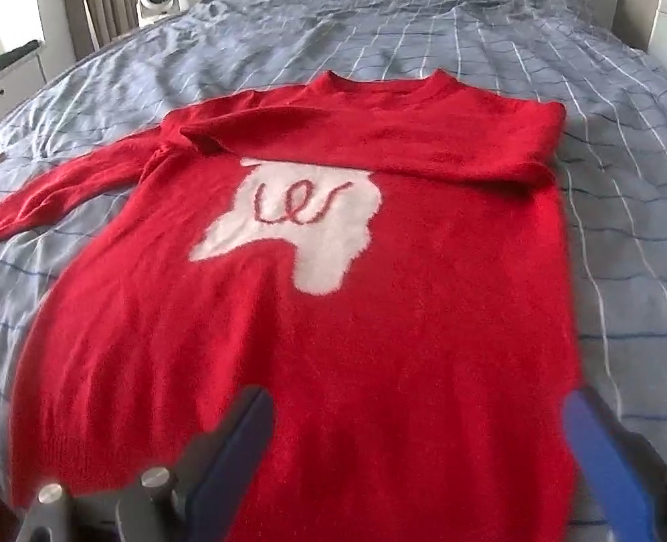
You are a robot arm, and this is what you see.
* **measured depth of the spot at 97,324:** 23.4 cm
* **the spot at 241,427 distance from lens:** 9.6 cm
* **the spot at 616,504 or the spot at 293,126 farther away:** the spot at 293,126
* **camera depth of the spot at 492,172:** 28.0 cm
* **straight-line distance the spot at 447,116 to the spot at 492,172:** 11.8 cm
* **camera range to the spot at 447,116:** 36.9 cm
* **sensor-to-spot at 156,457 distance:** 17.9 cm
